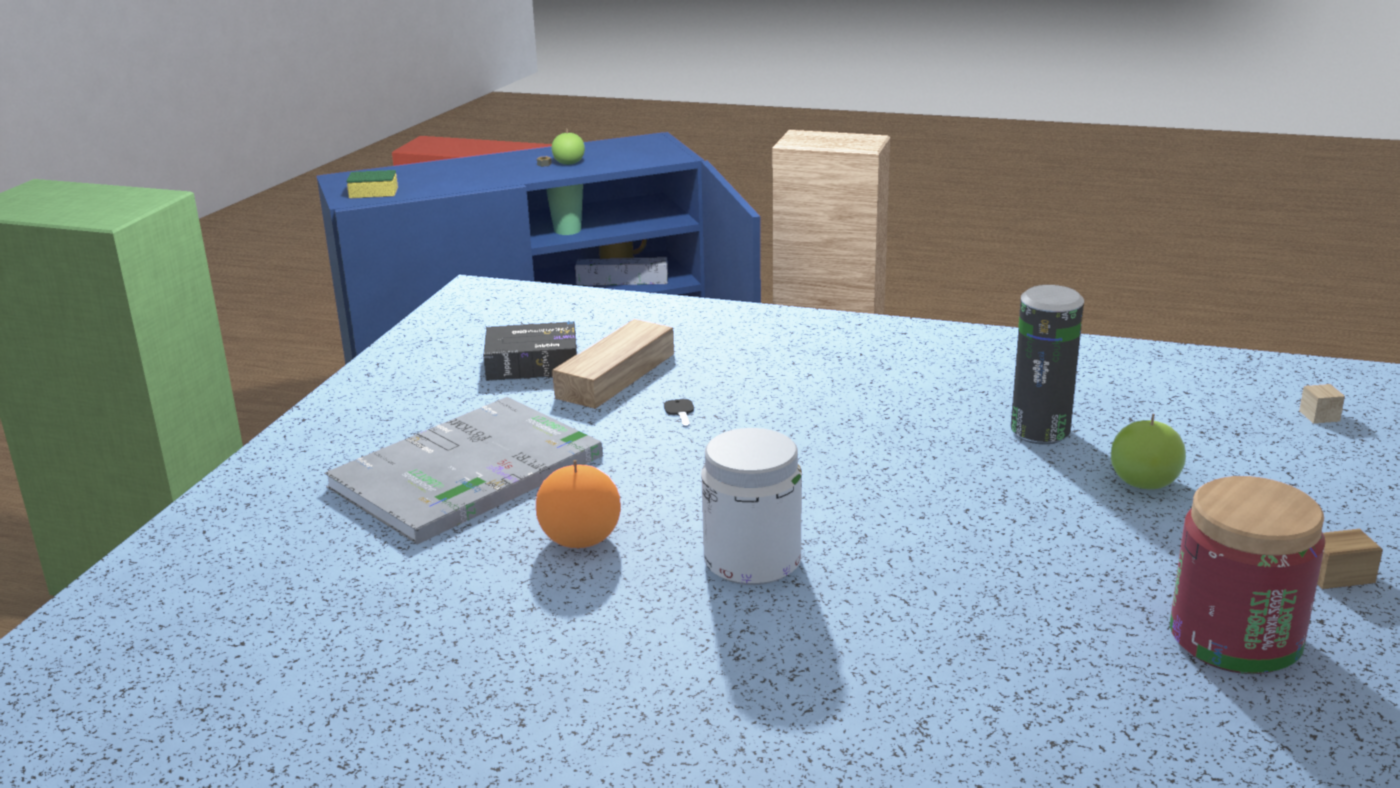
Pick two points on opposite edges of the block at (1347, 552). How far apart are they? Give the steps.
Physical size ≈ 4.1 cm
Edges: (1345, 530), (1352, 585)
Size in pixels = √((1352 - 1345)² + (585 - 530)²) = 55 px
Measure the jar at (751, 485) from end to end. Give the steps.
Physical size ≈ 11.7 cm
Edges: (751, 428), (751, 584)
Size in pixels = 584 - 428 = 156 px
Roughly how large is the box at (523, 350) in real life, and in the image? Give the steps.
Physical size ≈ 9.1 cm
Edges: (483, 353), (576, 348)
Size in pixels = √((576 - 483)² + (353 - 348)²) = 93 px
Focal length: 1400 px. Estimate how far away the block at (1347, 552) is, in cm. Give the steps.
Depth = focal length · physical size / size in pixels = 1400 · 4.1 / 55 = 104.4 cm
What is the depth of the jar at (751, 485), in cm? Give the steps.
Depth = focal length · physical size / size in pixels = 1400 · 11.7 / 156 = 105.0 cm
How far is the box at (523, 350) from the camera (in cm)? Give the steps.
Depth = focal length · physical size / size in pixels = 1400 · 9.1 / 93 = 137.0 cm
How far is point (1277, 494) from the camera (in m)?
0.937
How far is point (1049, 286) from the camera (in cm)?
121.5
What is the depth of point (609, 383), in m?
1.334
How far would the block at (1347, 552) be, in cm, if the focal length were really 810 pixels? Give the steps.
Depth = focal length · physical size / size in pixels = 810 · 4.1 / 55 = 60.4 cm
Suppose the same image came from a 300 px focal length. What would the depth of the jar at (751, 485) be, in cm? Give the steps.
Depth = focal length · physical size / size in pixels = 300 · 11.7 / 156 = 22.5 cm
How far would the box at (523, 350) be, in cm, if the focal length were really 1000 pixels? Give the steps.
Depth = focal length · physical size / size in pixels = 1000 · 9.1 / 93 = 97.8 cm
